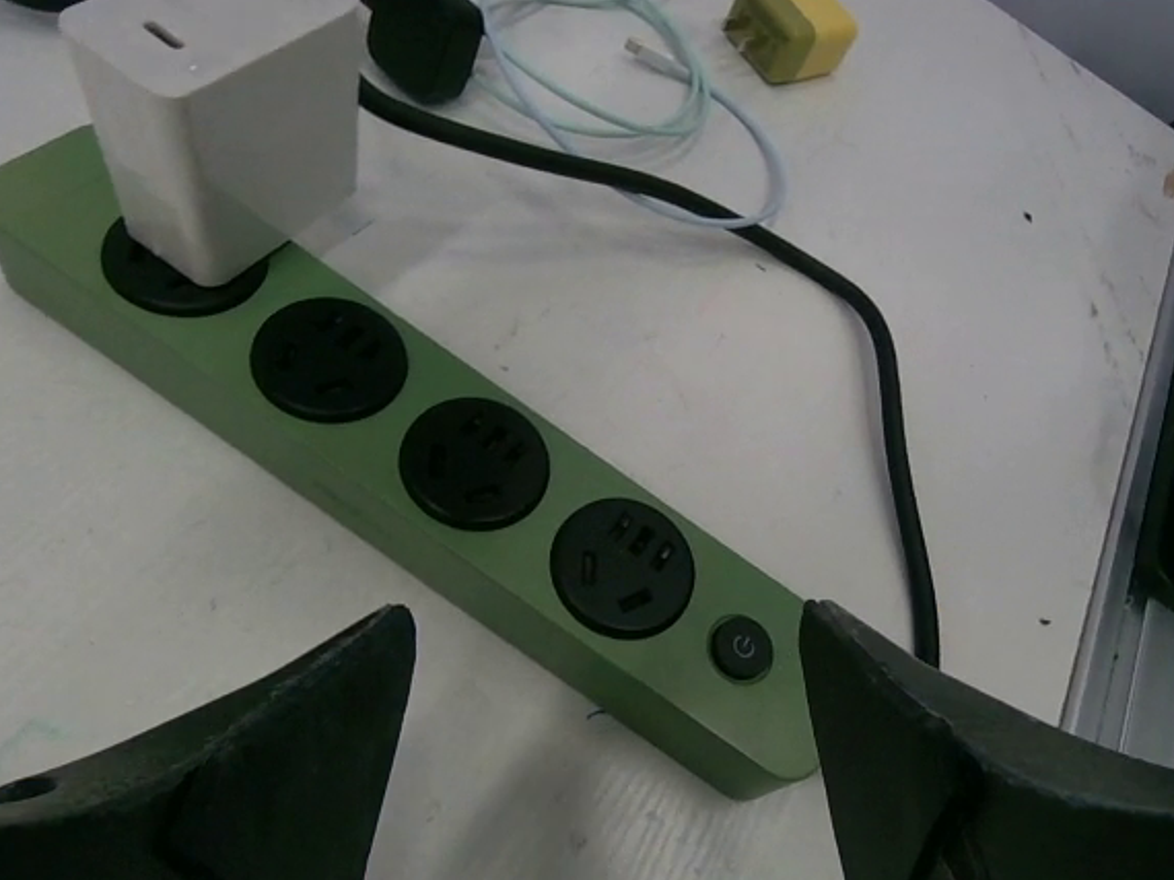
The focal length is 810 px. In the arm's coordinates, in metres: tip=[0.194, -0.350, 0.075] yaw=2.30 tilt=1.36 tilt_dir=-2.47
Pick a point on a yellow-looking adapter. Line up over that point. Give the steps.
Yellow-looking adapter: at (793, 31)
Going straight down, the gripper lands at: (545, 707)
Offset right in the image ≈ 0.085 m
Offset up in the image ≈ 0.287 m
Image right, in the arm's axes = (cos(yaw), sin(yaw)) = (cos(2.30), sin(2.30)) = (-0.666, 0.746)
Image up, in the arm's axes = (-sin(yaw), cos(yaw)) = (-0.746, -0.666)
Move = offset right × image right + offset up × image up = 0.085 × (-0.666, 0.746) + 0.287 × (-0.746, -0.666) = (-0.271, -0.128) m
New position = tip + move = (0.194, -0.350) + (-0.271, -0.128) = (-0.077, -0.478) m
Length of the move = √((-0.271)² + (-0.128)²) = 0.300 m
Already lined up (within 0.02 m)? 0.300 ≥ 0.02, so no
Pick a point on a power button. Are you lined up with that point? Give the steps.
Power button: at (738, 644)
Going straight down, the gripper lands at: (545, 707)
Offset right in the image ≈ 0.042 m
Offset up in the image ≈ 0.011 m
Image right, in the arm's axes = (cos(yaw), sin(yaw)) = (cos(2.30), sin(2.30)) = (-0.666, 0.746)
Image up, in the arm's axes = (-sin(yaw), cos(yaw)) = (-0.746, -0.666)
Move = offset right × image right + offset up × image up = 0.042 × (-0.666, 0.746) + 0.011 × (-0.746, -0.666) = (-0.036, 0.024) m
New position = tip + move = (0.194, -0.350) + (-0.036, 0.024) = (0.158, -0.326) m
Length of the move = √((-0.036)² + 0.024²) = 0.043 m
Lined up (within 0.02 m)? 0.043 ≥ 0.02, so no
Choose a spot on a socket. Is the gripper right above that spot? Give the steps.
Socket: at (744, 736)
Going straight down, the gripper lands at: (545, 707)
Offset right in the image ≈ 0.044 m
Offset up in the image ≈ -0.011 m
Image right, in the arm's axes = (cos(yaw), sin(yaw)) = (cos(2.30), sin(2.30)) = (-0.666, 0.746)
Image up, in the arm's axes = (-sin(yaw), cos(yaw)) = (-0.746, -0.666)
Move = offset right × image right + offset up × image up = 0.044 × (-0.666, 0.746) + (-0.011) × (-0.746, -0.666) = (-0.021, 0.040) m
New position = tip + move = (0.194, -0.350) + (-0.021, 0.040) = (0.173, -0.310) m
Length of the move = √((-0.021)² + 0.040²) = 0.045 m
Lined up (within 0.02 m)? 0.045 ≥ 0.02, so no
